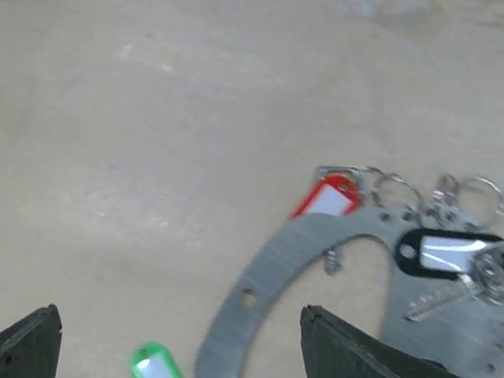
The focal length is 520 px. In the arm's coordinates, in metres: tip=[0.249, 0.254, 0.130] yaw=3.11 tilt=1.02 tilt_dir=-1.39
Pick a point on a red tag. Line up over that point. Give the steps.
Red tag: at (333, 198)
Spot straight below the gripper: (254, 310)
Offset right in the image ≈ 0.039 m
Offset up in the image ≈ 0.053 m
Image right, in the arm's axes = (cos(yaw), sin(yaw)) = (cos(3.11), sin(3.11)) = (-1.000, 0.032)
Image up, in the arm's axes = (-sin(yaw), cos(yaw)) = (-0.032, -1.000)
Move = offset right × image right + offset up × image up = 0.039 × (-1.000, 0.032) + 0.053 × (-0.032, -1.000) = (-0.041, -0.052) m
New position = tip + move = (0.249, 0.254) + (-0.041, -0.052) = (0.208, 0.202) m
Distance to move = √((-0.041)² + (-0.052)²) = 0.066 m
Lined up already (within 0.02 m)? 0.066 ≥ 0.02, so no
